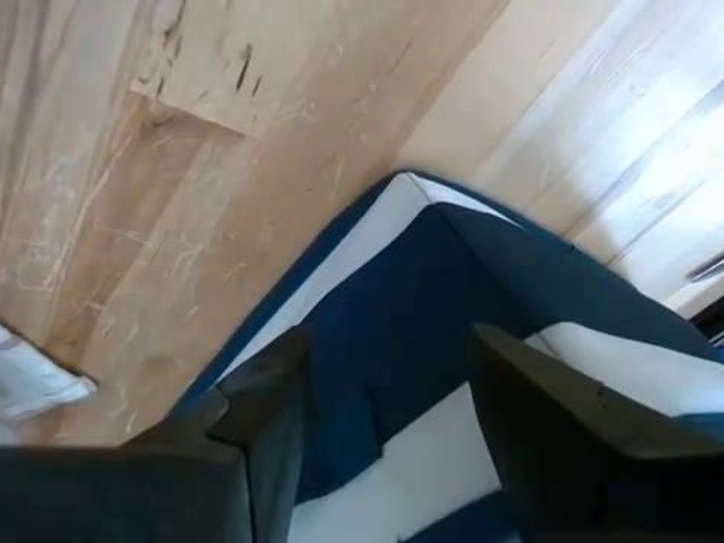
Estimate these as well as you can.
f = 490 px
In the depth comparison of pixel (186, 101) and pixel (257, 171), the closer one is pixel (186, 101).
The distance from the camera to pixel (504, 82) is 0.180 m.
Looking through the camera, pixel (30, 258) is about 0.177 m away.
